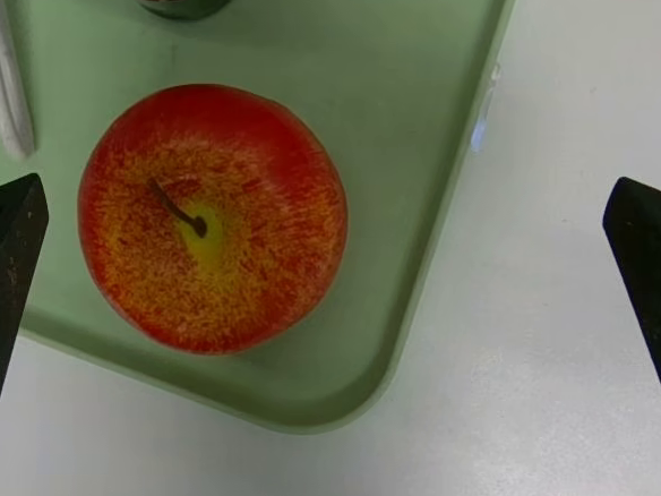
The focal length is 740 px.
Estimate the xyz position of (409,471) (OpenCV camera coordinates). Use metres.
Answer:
(0.026, 0.077, 0.259)

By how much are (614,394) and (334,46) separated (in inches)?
5.88

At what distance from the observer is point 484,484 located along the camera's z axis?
0.841ft

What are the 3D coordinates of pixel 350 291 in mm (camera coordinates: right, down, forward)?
(6, 15, 258)

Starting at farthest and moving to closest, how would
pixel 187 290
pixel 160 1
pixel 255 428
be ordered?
pixel 255 428
pixel 160 1
pixel 187 290

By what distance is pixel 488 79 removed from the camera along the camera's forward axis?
0.249 meters

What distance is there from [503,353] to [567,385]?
23 mm

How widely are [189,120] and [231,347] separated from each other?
6.3 cm

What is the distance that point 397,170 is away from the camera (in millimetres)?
255

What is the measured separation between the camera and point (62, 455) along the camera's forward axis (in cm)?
27.1

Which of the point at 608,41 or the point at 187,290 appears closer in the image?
the point at 187,290

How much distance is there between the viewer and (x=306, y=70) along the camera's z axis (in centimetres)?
25.7

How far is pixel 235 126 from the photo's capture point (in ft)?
0.627

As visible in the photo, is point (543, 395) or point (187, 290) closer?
point (187, 290)

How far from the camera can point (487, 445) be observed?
25.6 centimetres

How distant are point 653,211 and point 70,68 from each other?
0.219 meters

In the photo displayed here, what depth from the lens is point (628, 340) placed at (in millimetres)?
251

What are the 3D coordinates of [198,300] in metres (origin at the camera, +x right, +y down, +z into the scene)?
(-0.036, 0.014, 0.195)

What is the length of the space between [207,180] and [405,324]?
89 millimetres

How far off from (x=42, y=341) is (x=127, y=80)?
0.101 m

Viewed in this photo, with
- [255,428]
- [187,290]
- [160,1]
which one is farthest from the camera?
[255,428]

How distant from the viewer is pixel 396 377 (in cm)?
25.9

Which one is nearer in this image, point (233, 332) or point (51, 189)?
point (233, 332)
